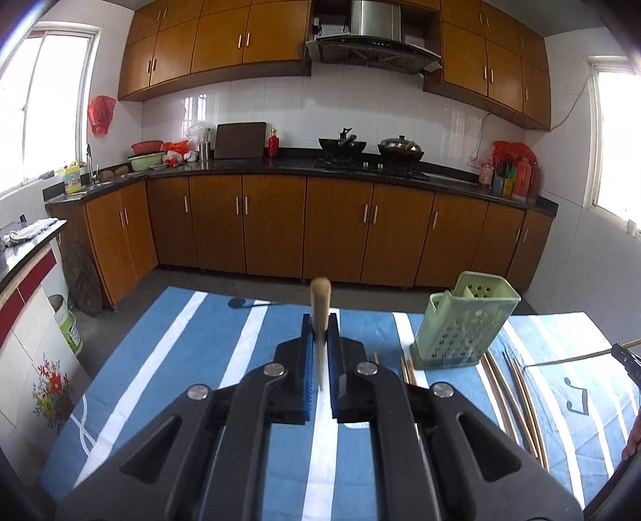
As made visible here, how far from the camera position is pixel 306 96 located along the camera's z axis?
5.147 ft

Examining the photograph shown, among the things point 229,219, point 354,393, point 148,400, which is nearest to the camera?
point 354,393

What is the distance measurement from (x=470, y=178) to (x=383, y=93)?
100.9 cm

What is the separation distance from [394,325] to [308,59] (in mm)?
1761

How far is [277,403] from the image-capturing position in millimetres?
63

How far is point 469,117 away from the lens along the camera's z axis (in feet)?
4.956

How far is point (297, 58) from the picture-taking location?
1143 mm

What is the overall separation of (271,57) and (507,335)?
1776mm

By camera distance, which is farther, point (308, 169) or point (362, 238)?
point (362, 238)

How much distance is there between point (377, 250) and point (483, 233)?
0.762m

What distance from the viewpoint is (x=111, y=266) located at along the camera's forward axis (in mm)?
1097

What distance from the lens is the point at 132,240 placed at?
1295mm

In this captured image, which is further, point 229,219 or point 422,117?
point 422,117

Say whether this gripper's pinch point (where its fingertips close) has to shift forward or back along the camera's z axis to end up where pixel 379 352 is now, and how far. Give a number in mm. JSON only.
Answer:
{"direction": "forward", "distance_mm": 234}

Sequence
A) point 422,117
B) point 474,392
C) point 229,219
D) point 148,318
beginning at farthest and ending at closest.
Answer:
point 422,117
point 229,219
point 148,318
point 474,392

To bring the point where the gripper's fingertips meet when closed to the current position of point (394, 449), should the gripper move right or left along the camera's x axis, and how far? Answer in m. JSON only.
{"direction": "right", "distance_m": 0.016}

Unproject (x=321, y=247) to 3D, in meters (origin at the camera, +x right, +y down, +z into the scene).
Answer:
(0.006, -0.089, 1.507)

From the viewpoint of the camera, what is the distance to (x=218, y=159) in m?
1.692

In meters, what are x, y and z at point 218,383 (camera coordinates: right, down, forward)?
(-0.138, 0.165, 0.284)

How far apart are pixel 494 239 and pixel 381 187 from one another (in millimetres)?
905

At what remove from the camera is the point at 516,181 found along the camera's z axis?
4.616ft

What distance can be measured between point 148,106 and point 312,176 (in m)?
1.894

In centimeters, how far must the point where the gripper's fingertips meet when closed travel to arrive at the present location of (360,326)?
30.4

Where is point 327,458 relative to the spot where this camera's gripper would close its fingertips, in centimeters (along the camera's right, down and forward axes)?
(0.9, 18.3, 7.8)

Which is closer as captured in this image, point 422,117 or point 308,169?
point 308,169

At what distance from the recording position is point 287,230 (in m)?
1.463

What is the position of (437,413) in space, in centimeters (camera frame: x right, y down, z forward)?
(3.2, 4.1, 5.1)
